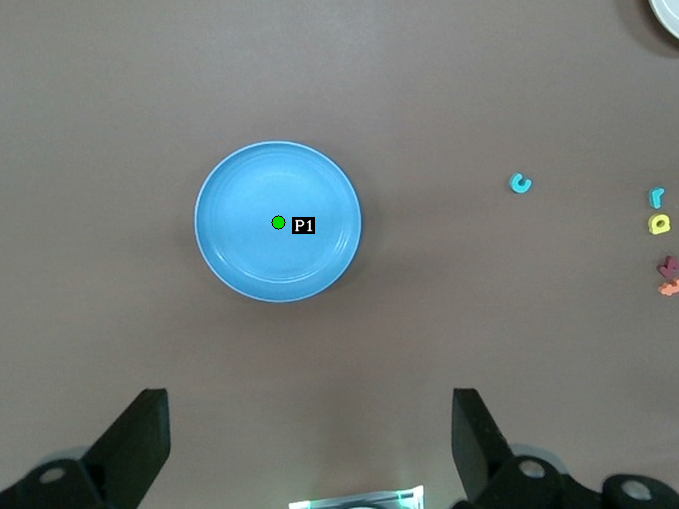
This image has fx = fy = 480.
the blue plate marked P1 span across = 20.2 cm
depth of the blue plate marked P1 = 59.8 cm
